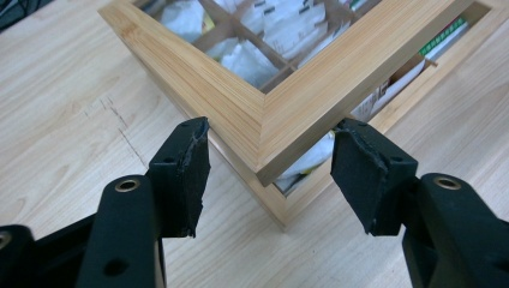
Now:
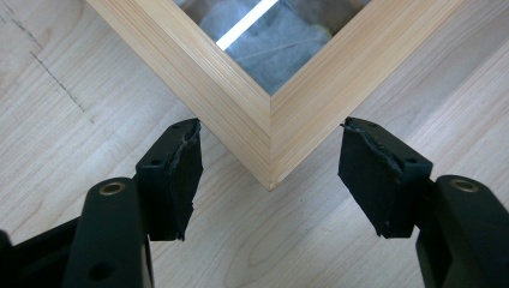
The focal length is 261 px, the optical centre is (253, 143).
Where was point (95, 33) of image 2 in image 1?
[165, 117]
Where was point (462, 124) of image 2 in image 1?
hidden
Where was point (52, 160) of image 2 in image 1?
hidden
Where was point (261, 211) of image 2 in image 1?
[280, 259]
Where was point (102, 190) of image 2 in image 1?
on the gripper
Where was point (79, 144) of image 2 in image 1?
hidden
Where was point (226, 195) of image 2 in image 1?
[252, 243]
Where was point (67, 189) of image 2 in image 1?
hidden
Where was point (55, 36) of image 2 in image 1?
[137, 119]
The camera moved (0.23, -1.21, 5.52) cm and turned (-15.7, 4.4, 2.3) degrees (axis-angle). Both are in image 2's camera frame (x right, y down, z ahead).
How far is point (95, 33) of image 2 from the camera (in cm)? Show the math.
In image 1: (165, 117)
Lens distortion: small
Without the rotation = (165, 117) rotated by (15.7, -4.4, -2.3) degrees = (132, 43)
Parallax in x = 132 − 95 = 37 px
Pixels from centre = 132 − 253 = -121 px
Depth = (focal length × move right − pixels from centre × move ahead) / parallax = (261 × 0.23 − (-121) × 5.52) / 37 = (60.03 − (-667.92)) / 37 = 727.95 / 37 = 19.7 cm
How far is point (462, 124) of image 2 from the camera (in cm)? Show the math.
In image 1: hidden, so can't triangulate
Depth ≈ 17.1 cm
